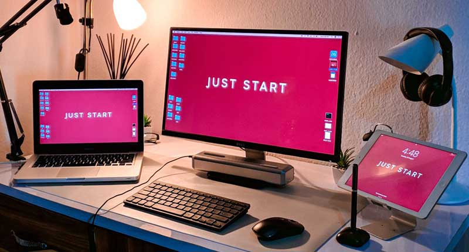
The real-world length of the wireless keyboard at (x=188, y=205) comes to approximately 28cm.
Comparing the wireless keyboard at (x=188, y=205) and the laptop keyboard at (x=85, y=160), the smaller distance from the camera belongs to the wireless keyboard.
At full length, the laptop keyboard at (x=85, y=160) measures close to 27cm.
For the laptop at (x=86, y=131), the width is 30cm.
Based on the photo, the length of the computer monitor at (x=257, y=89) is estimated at 46cm.
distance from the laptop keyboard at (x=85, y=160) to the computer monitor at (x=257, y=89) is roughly 52cm
